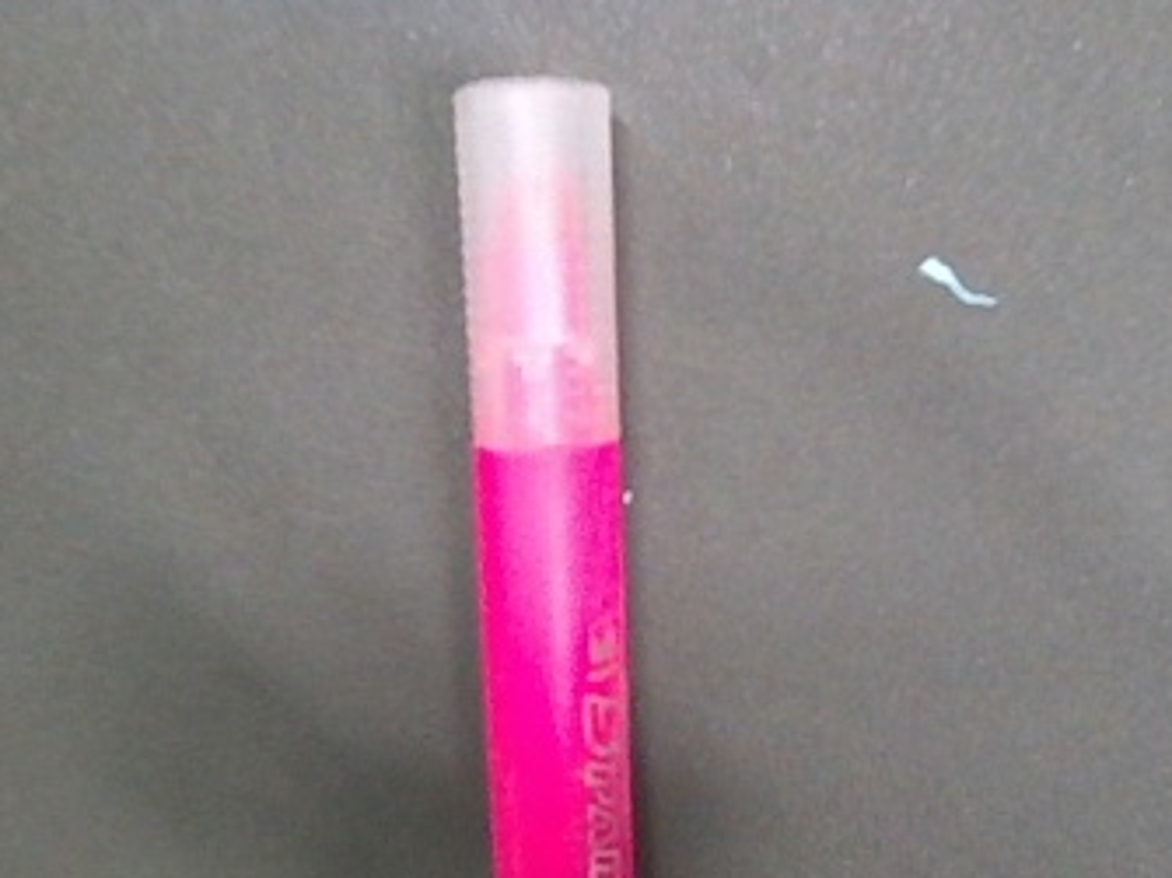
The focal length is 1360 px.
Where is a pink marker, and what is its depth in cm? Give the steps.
Position in the image: (554, 669)
Endpoints: (483, 681), (630, 674)
Apparent size = √((630 − 483)² + (681 − 674)²) = 147 px
True size ≈ 1.5 cm
Distance from the camera = focal length × true size / apparent size = 1360 × 1.5 / 147 = 13.9 cm
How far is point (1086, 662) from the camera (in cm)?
14.8
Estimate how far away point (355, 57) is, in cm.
14.1
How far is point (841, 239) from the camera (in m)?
0.141
